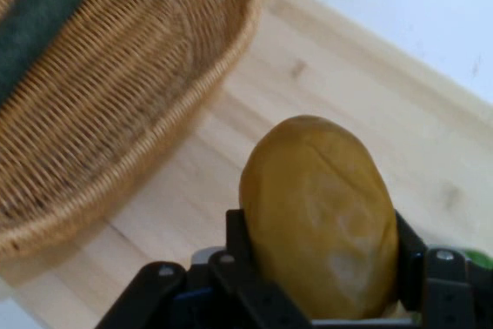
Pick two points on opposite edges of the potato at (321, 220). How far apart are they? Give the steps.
Real size ≈ 4.4 cm
Edges: (251, 243), (390, 199)
Size in pixels = √((390 - 251)² + (243 - 199)²) = 146 px
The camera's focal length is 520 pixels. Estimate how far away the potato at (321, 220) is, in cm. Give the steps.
Depth = focal length × real size / size in pixels = 520 × 4.4 / 146 = 15.7 cm
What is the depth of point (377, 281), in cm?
14.5
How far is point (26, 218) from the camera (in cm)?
34.6
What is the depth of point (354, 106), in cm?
42.6
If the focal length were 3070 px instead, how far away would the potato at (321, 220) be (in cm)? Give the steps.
Depth = focal length × real size / size in pixels = 3070 × 4.4 / 146 = 92.5 cm
